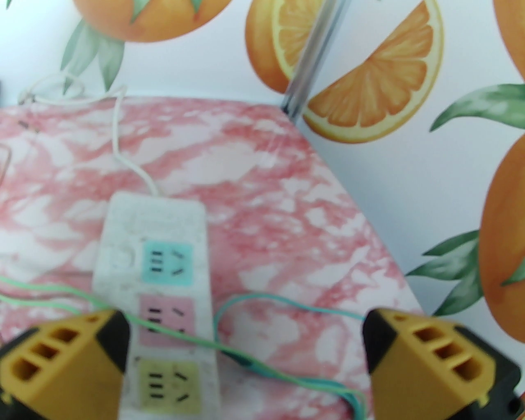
gripper to the long white power strip: go left or go right?
Answer:
Left.
How far must the jaws travel forward to reach the level of the long white power strip?
Answer:
0.07m.
